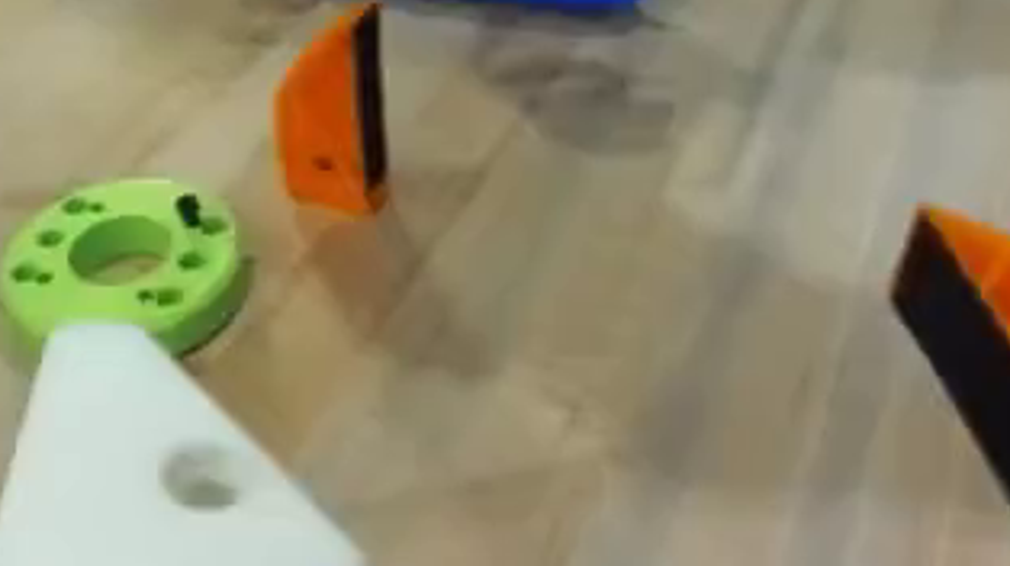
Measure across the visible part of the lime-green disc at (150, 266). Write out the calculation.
Real size ~ 8.8 cm
Endpoints: (0, 270), (245, 264)
Size in the image = sqrt((245 - 0)**2 + (270 - 264)**2) = 245 px
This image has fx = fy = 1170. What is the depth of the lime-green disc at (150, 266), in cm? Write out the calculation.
Distance from the camera = focal length * real size / size in the image = 1170 * 8.8 / 245 = 42.0 cm
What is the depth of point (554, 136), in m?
0.495
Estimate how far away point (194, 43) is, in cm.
57.9
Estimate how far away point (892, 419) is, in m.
0.365
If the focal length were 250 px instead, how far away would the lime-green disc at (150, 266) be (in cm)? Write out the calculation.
Distance from the camera = focal length * real size / size in the image = 250 * 8.8 / 245 = 9.0 cm
